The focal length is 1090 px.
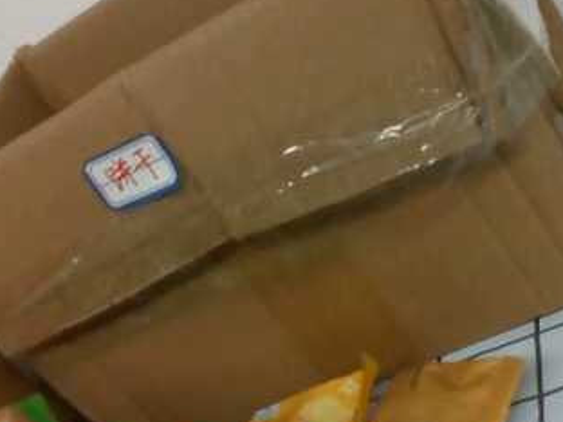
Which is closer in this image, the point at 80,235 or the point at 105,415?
the point at 80,235

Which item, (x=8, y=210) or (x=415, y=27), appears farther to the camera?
(x=8, y=210)

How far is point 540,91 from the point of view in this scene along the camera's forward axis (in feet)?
1.335

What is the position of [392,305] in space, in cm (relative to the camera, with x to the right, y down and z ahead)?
(4.8, 4.1, 46.7)

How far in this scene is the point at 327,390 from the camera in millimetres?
469

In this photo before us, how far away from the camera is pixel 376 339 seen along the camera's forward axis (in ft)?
1.576

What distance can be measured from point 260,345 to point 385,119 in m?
0.138

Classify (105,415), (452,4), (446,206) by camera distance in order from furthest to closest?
(105,415), (446,206), (452,4)

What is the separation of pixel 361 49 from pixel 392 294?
12.2 centimetres

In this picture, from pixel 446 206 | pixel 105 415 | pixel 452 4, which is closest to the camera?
pixel 452 4

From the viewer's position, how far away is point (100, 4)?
591mm

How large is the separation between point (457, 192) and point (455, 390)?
0.264ft

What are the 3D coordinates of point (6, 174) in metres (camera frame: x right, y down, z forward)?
(-0.110, -0.014, 0.450)

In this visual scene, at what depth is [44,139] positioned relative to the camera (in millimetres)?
437

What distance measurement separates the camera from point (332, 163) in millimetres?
413

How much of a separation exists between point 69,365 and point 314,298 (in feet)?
0.410

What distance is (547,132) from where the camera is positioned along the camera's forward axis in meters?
0.416

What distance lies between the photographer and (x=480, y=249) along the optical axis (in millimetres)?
445

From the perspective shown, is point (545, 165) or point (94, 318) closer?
point (545, 165)

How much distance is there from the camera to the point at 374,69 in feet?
1.274

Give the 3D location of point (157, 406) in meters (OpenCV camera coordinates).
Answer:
(-0.059, 0.094, 0.522)

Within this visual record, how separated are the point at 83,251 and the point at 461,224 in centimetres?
15.7

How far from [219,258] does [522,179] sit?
129mm
